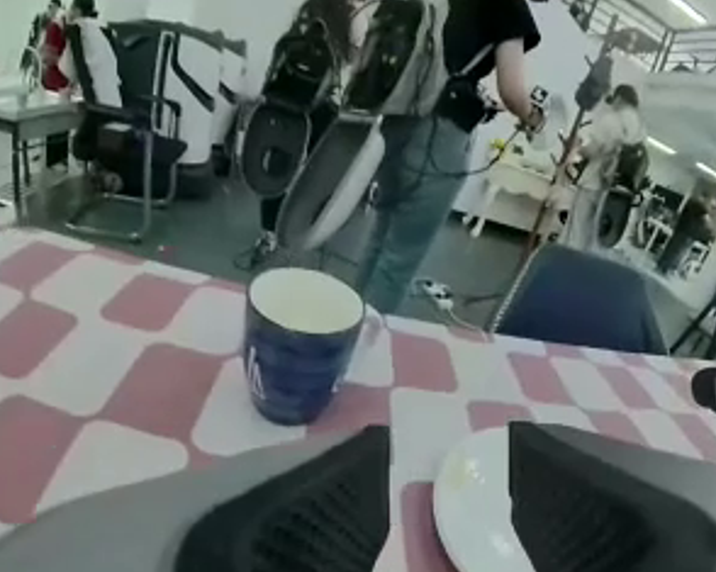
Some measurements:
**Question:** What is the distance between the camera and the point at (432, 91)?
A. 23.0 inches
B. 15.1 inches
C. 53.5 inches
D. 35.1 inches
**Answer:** D.

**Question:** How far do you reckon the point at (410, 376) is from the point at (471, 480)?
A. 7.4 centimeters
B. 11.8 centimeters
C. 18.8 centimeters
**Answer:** B.

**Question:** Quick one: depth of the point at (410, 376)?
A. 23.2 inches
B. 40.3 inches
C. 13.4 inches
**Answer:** C.

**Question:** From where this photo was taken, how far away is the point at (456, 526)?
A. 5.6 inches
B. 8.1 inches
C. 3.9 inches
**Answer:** B.

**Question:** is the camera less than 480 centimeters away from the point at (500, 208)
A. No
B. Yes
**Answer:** B.

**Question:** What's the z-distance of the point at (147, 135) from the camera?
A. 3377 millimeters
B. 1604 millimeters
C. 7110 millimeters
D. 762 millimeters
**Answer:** B.

